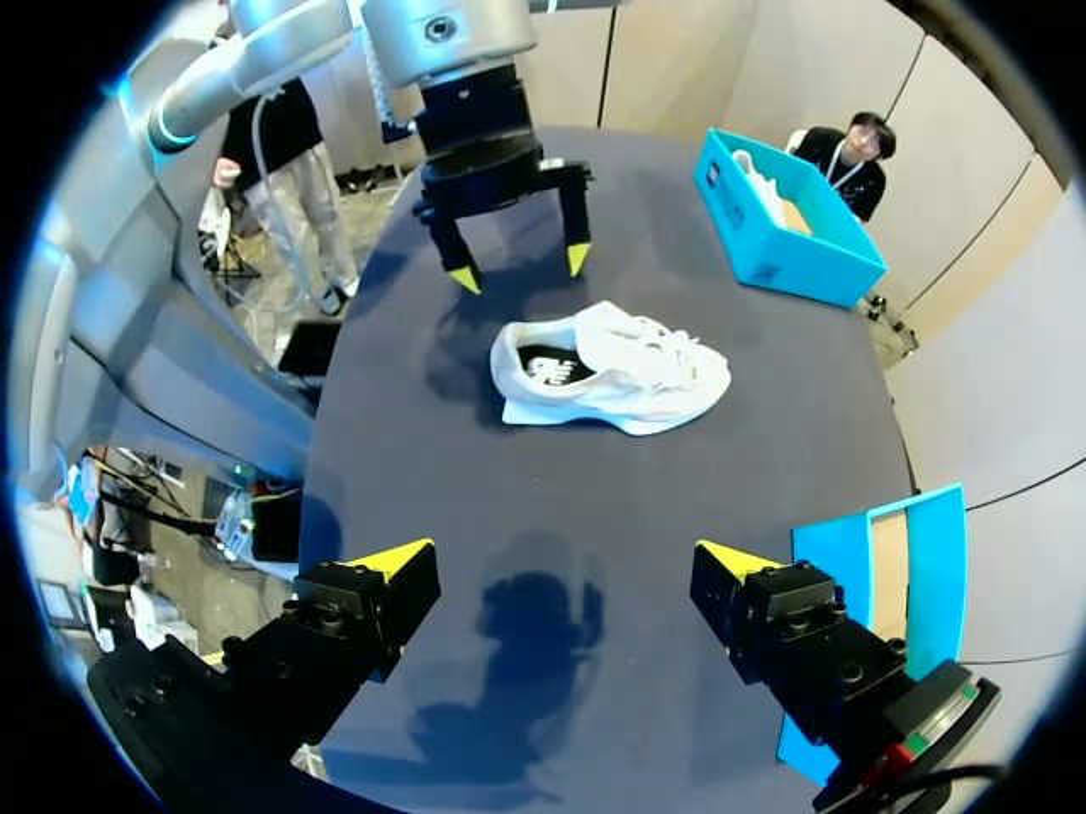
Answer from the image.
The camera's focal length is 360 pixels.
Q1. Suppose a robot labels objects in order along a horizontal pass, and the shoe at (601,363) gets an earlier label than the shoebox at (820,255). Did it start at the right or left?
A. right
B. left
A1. B. left

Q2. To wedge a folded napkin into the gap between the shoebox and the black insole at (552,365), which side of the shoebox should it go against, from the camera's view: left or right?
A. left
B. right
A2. A. left

